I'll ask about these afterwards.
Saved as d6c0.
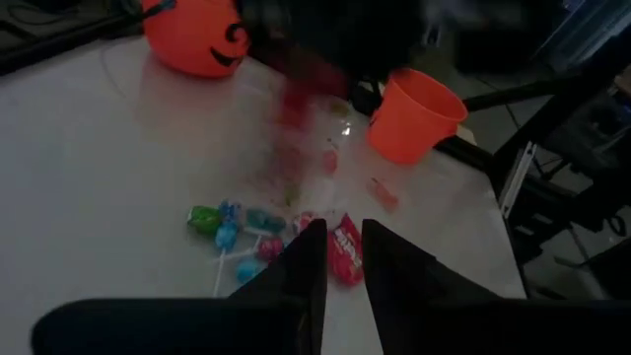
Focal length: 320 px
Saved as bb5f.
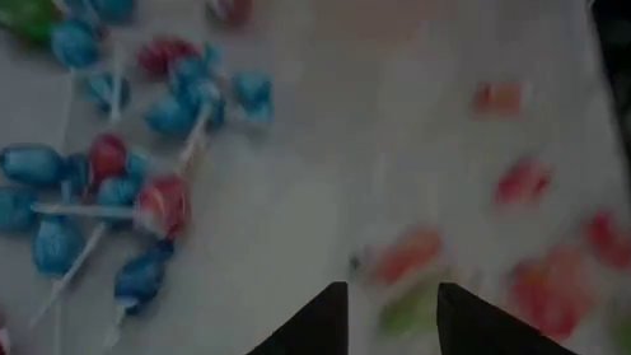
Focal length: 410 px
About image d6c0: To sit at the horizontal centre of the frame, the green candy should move right.
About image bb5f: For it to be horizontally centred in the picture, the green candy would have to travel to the right.
